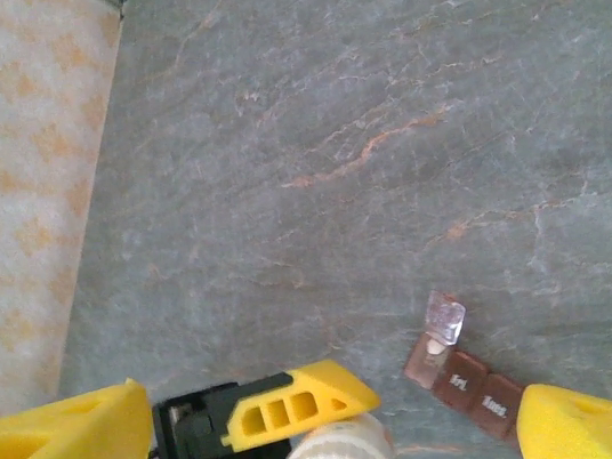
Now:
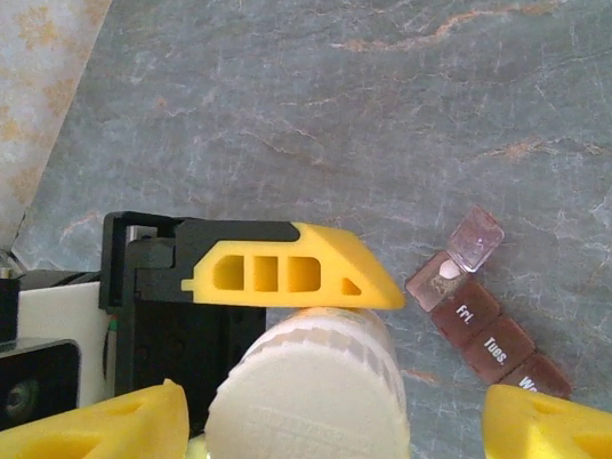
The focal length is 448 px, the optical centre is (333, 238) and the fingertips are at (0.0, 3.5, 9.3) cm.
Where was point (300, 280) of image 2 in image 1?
[303, 410]
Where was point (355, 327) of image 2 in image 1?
[348, 433]
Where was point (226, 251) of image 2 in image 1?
[246, 406]
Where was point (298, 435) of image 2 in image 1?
out of view
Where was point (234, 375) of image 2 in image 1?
out of view
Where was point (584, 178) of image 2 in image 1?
[513, 239]
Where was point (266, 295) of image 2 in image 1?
[283, 429]
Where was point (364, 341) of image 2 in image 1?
[357, 443]
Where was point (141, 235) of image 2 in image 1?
[181, 414]
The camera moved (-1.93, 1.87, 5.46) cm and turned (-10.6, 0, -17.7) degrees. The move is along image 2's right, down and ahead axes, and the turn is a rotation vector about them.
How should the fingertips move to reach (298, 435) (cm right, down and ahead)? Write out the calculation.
In image 1: out of view, so can't triangulate
Depth ≈ 8.6 cm
Right of the camera = (x - centre x) * depth / focal length = (298 - 333) * 8.6 / 448 = -0.7 cm
Down from the camera = (y - centre y) * depth / focal length = (435 - 238) * 8.6 / 448 = 3.8 cm
From the fingertips = (right, down, depth) - fingertips = (-0.7, 3.8, 8.6) - (0.0, 3.5, 9.3) = (-0.7, 0.3, -0.7) cm
Between the fingers? yes
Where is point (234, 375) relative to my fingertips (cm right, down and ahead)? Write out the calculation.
In image 1: out of view, so can't triangulate
Depth ≈ 8.9 cm
Right of the camera = (x - centre x) * depth / focal length = (234 - 333) * 8.9 / 448 = -2.0 cm
Down from the camera = (y - centre y) * depth / focal length = (375 - 238) * 8.9 / 448 = 2.7 cm
From the fingertips = (right, down, depth) - fingertips = (-2.0, 2.7, 8.9) - (0.0, 3.5, 9.3) = (-2.0, -0.8, -0.4) cm
Between the fingers? maybe
